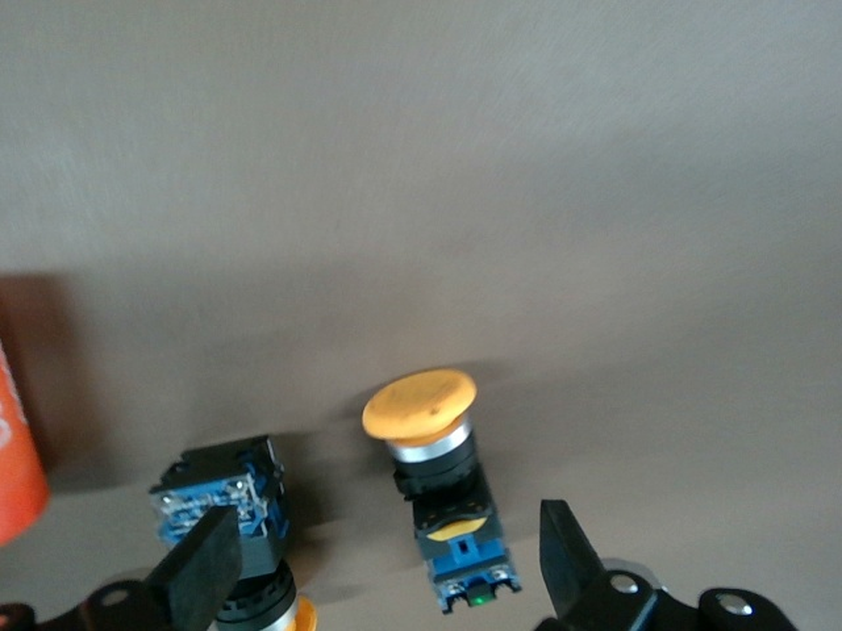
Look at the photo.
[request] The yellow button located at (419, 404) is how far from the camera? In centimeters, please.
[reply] I'd estimate 16.7 cm.
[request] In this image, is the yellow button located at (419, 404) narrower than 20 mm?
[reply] no
